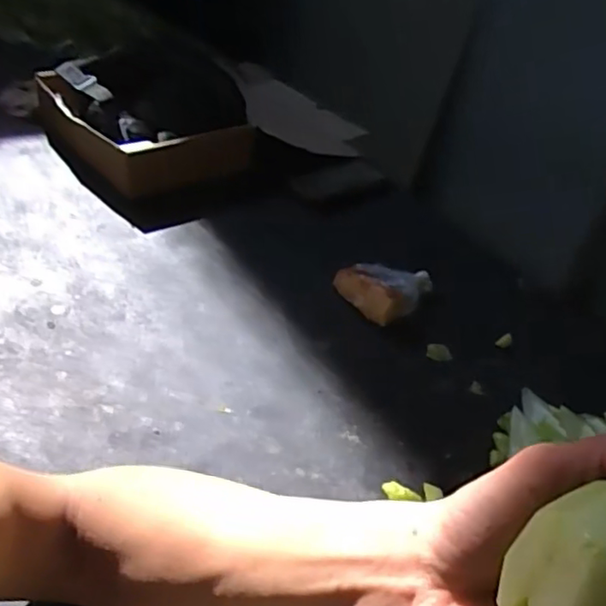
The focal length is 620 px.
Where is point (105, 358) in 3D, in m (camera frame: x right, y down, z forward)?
(-0.190, 0.053, 0.598)

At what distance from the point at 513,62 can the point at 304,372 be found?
109.0 centimetres

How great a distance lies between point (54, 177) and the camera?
849 millimetres

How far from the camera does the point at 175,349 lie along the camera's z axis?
62.5cm

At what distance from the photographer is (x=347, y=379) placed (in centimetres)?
63.6

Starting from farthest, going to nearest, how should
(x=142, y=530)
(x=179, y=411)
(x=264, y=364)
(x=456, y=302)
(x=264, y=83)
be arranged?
(x=264, y=83) → (x=456, y=302) → (x=264, y=364) → (x=179, y=411) → (x=142, y=530)

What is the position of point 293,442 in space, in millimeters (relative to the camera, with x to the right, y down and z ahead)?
(-9, 125, 555)

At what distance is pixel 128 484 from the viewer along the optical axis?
14.67 inches

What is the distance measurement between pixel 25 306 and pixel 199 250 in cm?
21.5

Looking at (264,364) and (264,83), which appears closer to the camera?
(264,364)

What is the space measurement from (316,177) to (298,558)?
0.678m

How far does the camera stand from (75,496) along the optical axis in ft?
1.190

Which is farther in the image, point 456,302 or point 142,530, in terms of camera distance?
point 456,302

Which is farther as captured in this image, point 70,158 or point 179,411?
point 70,158

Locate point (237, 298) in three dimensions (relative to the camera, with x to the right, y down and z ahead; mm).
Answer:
(-75, -5, 711)

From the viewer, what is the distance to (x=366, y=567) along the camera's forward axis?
0.273 meters

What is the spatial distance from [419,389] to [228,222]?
1.170 ft

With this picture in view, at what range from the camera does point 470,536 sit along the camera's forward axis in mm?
244

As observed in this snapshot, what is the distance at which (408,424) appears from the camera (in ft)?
1.921

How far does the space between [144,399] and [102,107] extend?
517 millimetres

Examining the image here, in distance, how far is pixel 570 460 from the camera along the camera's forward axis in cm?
24.1

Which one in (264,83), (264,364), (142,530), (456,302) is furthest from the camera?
(264,83)

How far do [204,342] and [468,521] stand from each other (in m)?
0.429
